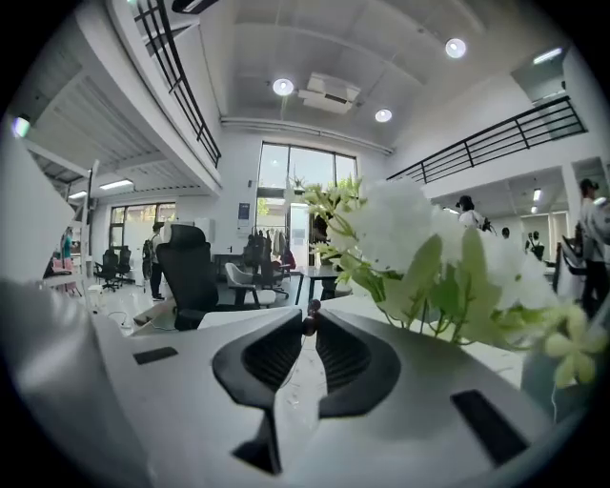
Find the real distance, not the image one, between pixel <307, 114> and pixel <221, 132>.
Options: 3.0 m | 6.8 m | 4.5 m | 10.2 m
3.0 m
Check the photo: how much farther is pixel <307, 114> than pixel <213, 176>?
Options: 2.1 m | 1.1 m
1.1 m
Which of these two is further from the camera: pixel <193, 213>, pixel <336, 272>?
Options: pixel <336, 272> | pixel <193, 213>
pixel <193, 213>
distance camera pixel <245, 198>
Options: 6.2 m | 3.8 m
3.8 m
